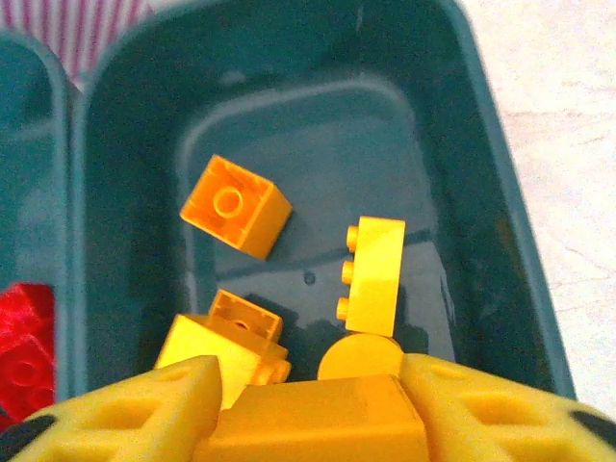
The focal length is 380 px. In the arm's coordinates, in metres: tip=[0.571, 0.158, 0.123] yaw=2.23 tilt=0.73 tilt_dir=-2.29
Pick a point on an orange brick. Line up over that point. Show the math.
Orange brick: at (318, 428)
Where the gripper would land: (310, 374)
Offset right in the picture ≈ 0.005 m
Offset up in the picture ≈ -0.008 m
Picture right, in the arm's axes = (cos(yaw), sin(yaw)) = (cos(2.23), sin(2.23)) = (-0.612, 0.790)
Picture up, in the arm's axes = (-sin(yaw), cos(yaw)) = (-0.790, -0.612)
Move = offset right * picture right + offset up * picture up = 0.005 * (-0.612, 0.790) + (-0.008) * (-0.790, -0.612) = (0.003, 0.009) m
Target = tip + move = (0.571, 0.158) + (0.003, 0.009) = (0.574, 0.167) m
Length of the move = sqrt(0.003^2 + 0.009^2) = 0.009 m
Lined up already (within 0.02 m)? 0.009 < 0.02, so yes
